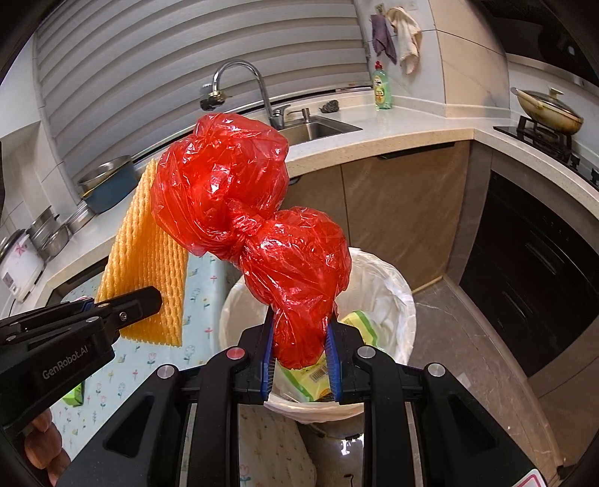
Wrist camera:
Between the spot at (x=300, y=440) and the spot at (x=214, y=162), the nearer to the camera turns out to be the spot at (x=214, y=162).
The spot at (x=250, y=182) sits 0.10 meters from the camera.
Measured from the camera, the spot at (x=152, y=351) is 0.25 meters away.
